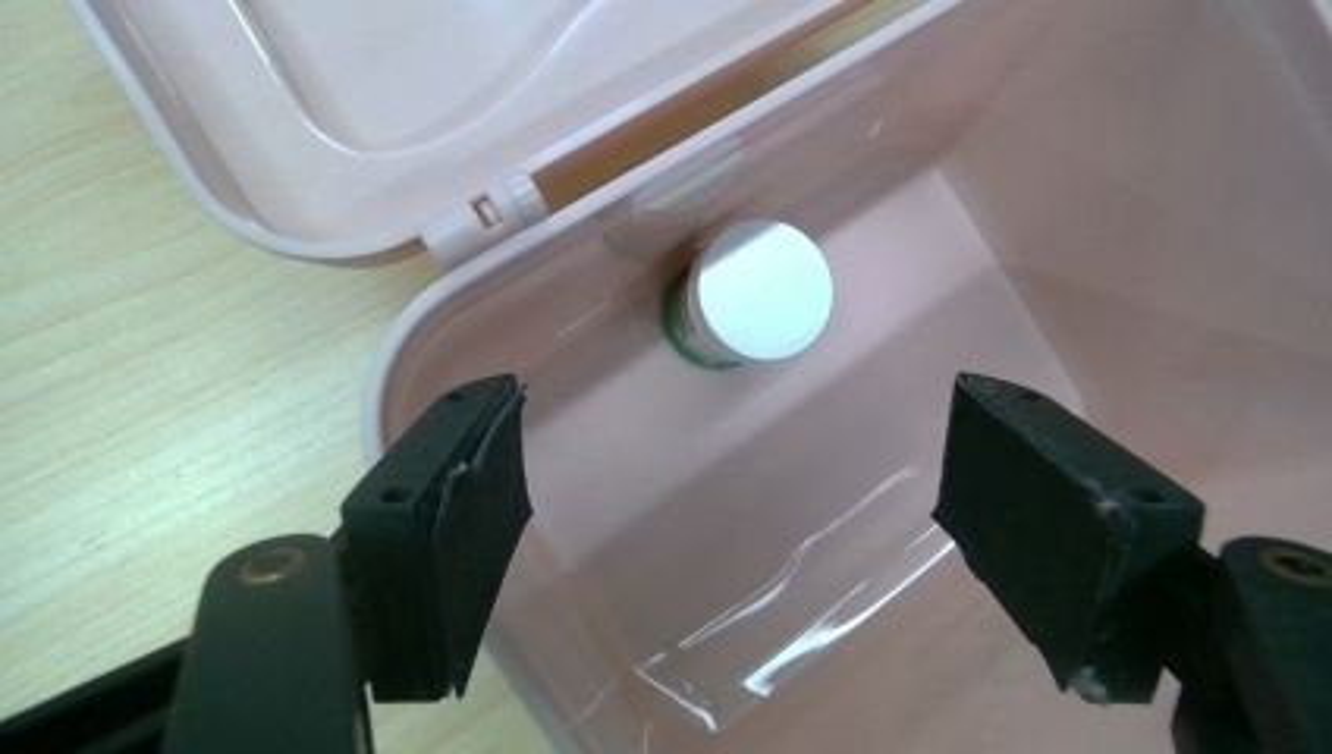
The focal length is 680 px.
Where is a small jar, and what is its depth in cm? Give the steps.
Location: (746, 309)
Endpoints: (701, 254), (797, 349)
Span in pixels = √((797 − 701)² + (349 − 254)²) = 135 px
Real span ≈ 3.8 cm
Distance from the camera = focal length × real span ÷ span in pixels = 680 × 3.8 ÷ 135 = 19.1 cm
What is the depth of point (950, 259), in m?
0.265
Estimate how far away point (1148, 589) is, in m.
0.069
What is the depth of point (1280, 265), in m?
0.184
